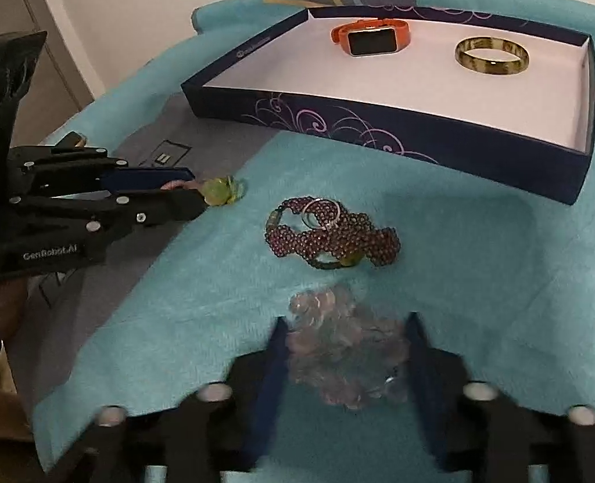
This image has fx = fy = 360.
Tell me which of the point at (233, 454) and the point at (330, 377) is more distant from the lens.
(A) the point at (330, 377)
(B) the point at (233, 454)
Answer:
A
Tell me which of the point at (402, 40) and the point at (93, 28) is more distant from the lens.
(A) the point at (93, 28)
(B) the point at (402, 40)
Answer:
A
Tell me which of the point at (347, 156) and the point at (266, 336) is more distant from the lens.
(A) the point at (266, 336)
(B) the point at (347, 156)
Answer:
B
How far does the point at (147, 3) lie from the point of view of this shot?
(A) 34.8 centimeters
(B) 18.8 centimeters
(C) 64.7 centimeters
(D) 120.1 centimeters
Answer:
C
How far is it from the point at (266, 336) over to the point at (233, 454)?
(A) 7.7 centimeters
(B) 13.0 centimeters
Answer:
A
How far apart, point to point, are the point at (147, 3) and the point at (330, 377)?
(A) 88.6 centimeters
(B) 144.4 centimeters
(C) 54.4 centimeters
Answer:
A
Tell me how far it is between the point at (93, 28) and the point at (347, 156).
(A) 122.7 centimeters
(B) 176.1 centimeters
Answer:
A
